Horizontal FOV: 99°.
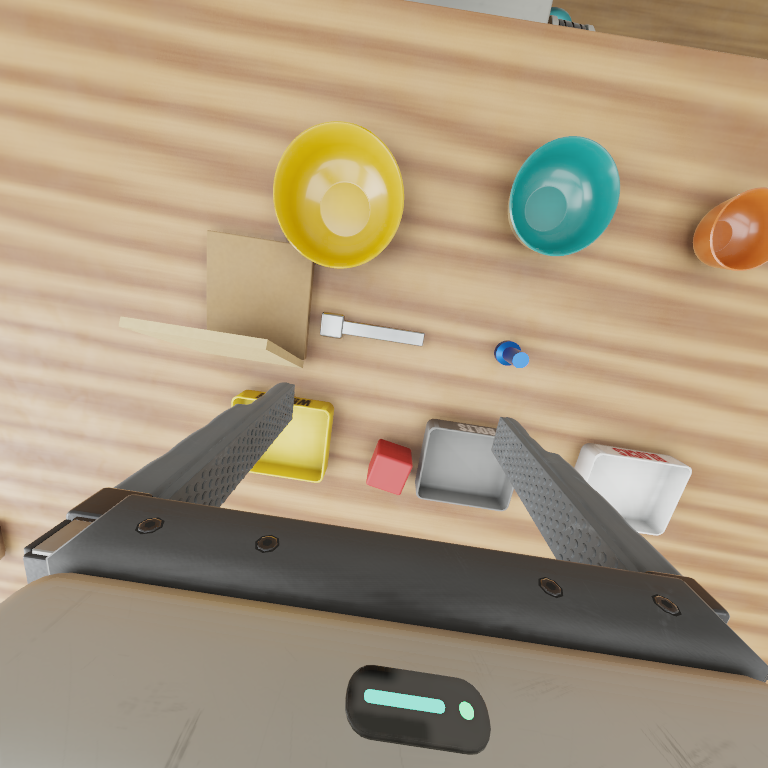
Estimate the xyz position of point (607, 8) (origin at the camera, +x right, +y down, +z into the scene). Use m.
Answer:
(0.638, -1.071, 0.930)

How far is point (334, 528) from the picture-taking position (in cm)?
7.3

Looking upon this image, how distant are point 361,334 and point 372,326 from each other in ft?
0.058

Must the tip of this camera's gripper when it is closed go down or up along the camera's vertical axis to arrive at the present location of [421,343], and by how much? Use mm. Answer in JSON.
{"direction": "up", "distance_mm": 74}

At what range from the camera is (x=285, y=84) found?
35.8 centimetres

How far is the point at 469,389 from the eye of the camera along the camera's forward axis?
44.4 centimetres

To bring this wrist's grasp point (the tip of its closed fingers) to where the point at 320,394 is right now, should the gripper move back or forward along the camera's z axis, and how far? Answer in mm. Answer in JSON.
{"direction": "forward", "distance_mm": 247}

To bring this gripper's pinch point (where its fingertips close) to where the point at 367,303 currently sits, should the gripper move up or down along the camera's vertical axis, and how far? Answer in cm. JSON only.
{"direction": "up", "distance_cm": 12.5}

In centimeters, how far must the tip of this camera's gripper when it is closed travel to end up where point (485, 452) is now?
30.1

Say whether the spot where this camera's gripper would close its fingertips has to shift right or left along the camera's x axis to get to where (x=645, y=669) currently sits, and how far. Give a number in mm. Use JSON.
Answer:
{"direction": "right", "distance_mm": 36}

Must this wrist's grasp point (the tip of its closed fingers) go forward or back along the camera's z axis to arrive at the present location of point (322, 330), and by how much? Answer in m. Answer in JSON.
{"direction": "forward", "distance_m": 0.212}

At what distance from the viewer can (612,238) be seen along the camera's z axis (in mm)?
387

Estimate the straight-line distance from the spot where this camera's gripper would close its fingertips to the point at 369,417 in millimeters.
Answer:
256

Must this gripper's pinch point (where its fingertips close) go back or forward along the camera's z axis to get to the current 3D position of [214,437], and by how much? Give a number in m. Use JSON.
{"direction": "back", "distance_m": 0.083}

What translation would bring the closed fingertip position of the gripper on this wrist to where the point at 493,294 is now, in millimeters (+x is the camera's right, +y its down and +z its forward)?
(131, -134, 202)

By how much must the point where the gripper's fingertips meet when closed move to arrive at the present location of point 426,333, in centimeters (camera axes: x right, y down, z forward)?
(4.9, -8.7, 21.8)

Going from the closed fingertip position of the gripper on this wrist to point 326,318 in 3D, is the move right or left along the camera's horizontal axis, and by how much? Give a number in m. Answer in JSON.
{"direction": "left", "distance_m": 0.080}

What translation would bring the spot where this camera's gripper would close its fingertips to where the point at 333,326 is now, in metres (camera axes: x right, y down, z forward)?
(-0.071, -0.095, 0.210)

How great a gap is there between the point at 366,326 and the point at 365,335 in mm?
12

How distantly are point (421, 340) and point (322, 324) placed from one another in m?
0.129
